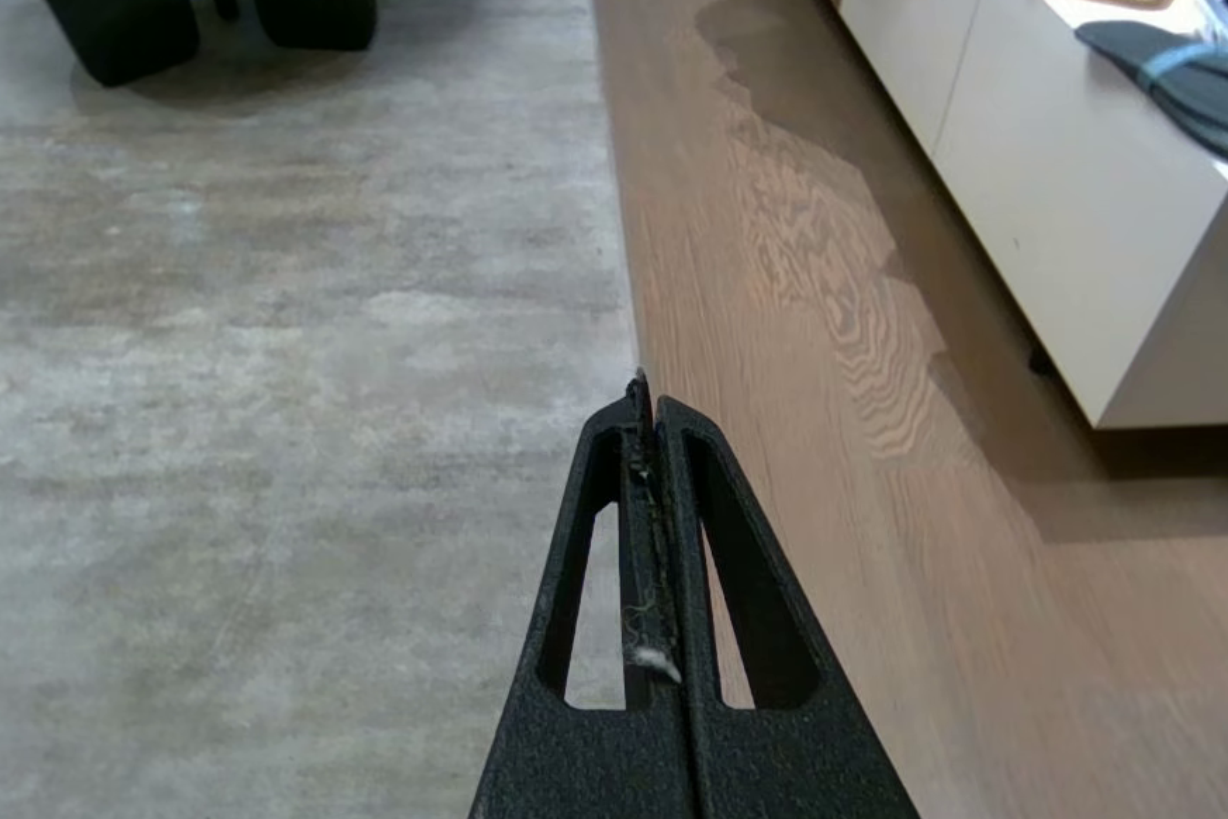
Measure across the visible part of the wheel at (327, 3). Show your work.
Actual size ~ 25.1 cm
Endpoints: (255, 3), (376, 3)
Size in pixels = 376 - 255 = 121 px
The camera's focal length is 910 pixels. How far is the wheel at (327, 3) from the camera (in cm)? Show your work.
Depth = focal length * actual size / size in pixels = 910 * 25.1 / 121 = 188.8 cm
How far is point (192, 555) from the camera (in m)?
1.01
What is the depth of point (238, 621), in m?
0.95
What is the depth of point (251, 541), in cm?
102.5
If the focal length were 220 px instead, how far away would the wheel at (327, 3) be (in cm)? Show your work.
Depth = focal length * actual size / size in pixels = 220 * 25.1 / 121 = 45.6 cm
